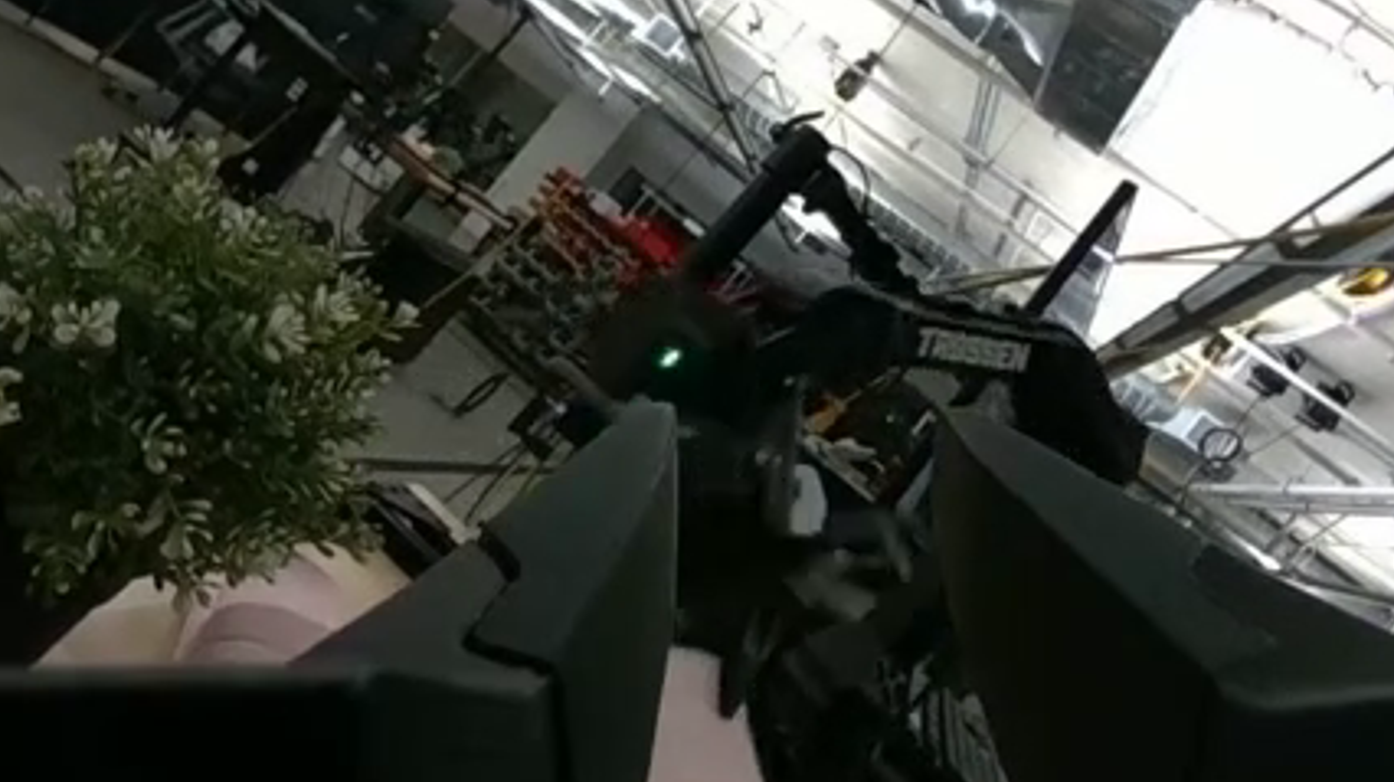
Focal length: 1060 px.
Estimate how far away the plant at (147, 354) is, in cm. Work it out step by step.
Real size ≈ 13.7 cm
Edges: (2, 485), (299, 219)
Size in pixels = sqrt((299 - 2)^2 + (485 - 219)^2) = 399 px
Depth = focal length * real size / size in pixels = 1060 * 13.7 / 399 = 36.4 cm
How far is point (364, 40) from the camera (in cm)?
444.6
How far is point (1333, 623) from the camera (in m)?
0.06
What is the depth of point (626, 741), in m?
0.08
